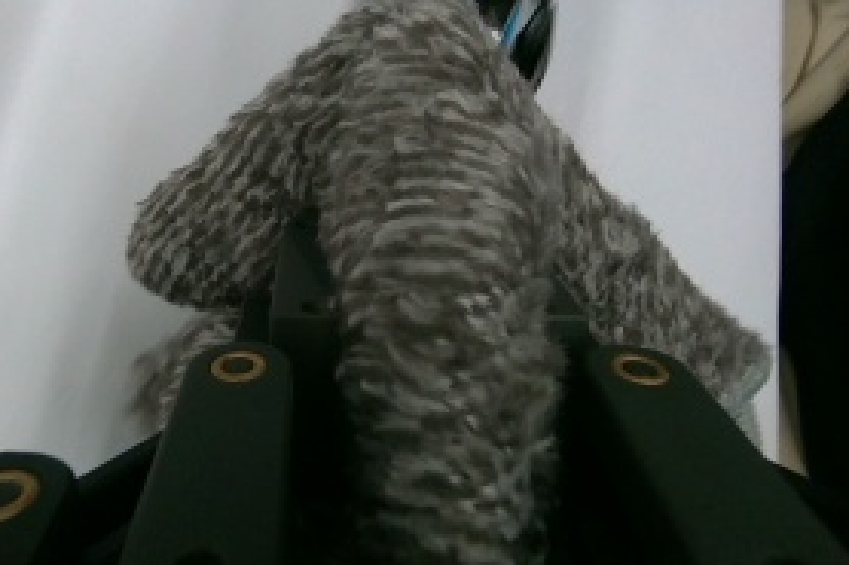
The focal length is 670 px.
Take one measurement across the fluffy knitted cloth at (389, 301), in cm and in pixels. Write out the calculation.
Physical size ~ 6.2 cm
Edges: (230, 117), (546, 483)
Size in pixels = sqrt((546 - 230)**2 + (483 - 117)**2) = 484 px
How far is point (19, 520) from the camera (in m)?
0.055
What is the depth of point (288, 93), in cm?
9.1
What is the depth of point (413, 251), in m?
0.073
